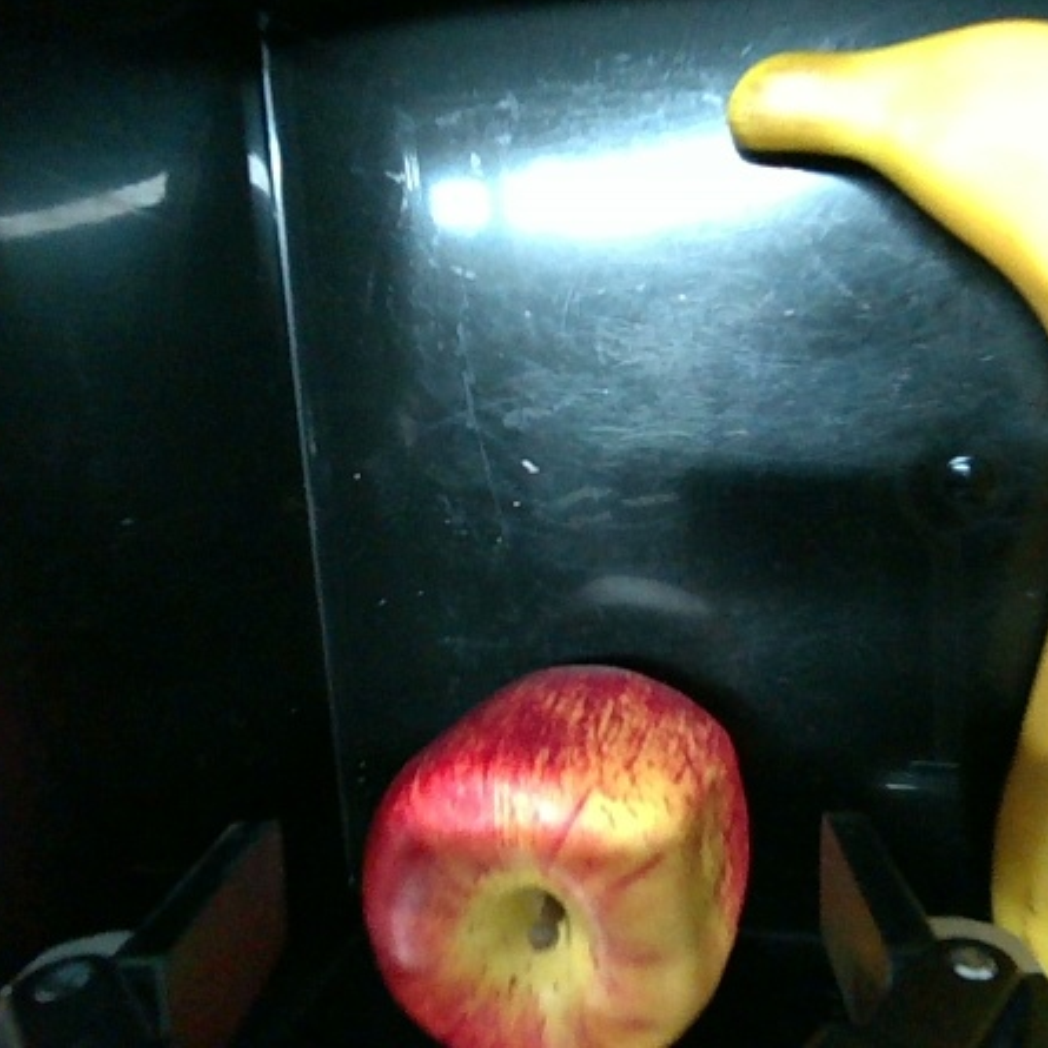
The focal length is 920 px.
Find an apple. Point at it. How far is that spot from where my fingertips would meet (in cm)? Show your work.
Where the fingertips would meet: pixel (557, 838), depth ≈ 16.4 cm
Apple: pixel (556, 860), depth ≈ 14.9 cm
Ahead = object depth - fingertip depth = 14.9 - 16.4 = -1.5 cm
Right of the fingertips ≈ 0.1 cm
Down from the fingertips ≈ -0.2 cm
Distance = √(ahead² + right² + down²) = √((-1.5)² + 0.1² + (-0.2)²) = 1.5 cm
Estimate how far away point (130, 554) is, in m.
0.162
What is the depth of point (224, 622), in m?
0.187
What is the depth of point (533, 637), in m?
0.212
